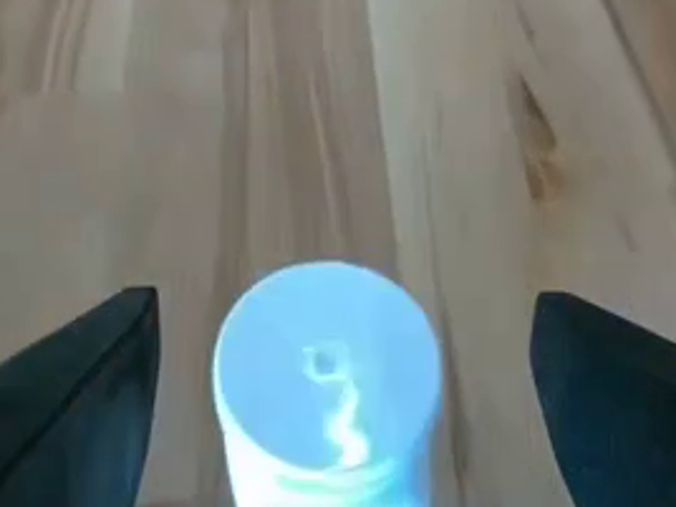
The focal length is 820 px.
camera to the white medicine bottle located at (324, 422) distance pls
135 millimetres
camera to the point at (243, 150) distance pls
267 millimetres
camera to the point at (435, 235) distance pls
253 millimetres
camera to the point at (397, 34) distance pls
296 millimetres
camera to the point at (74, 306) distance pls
236 millimetres
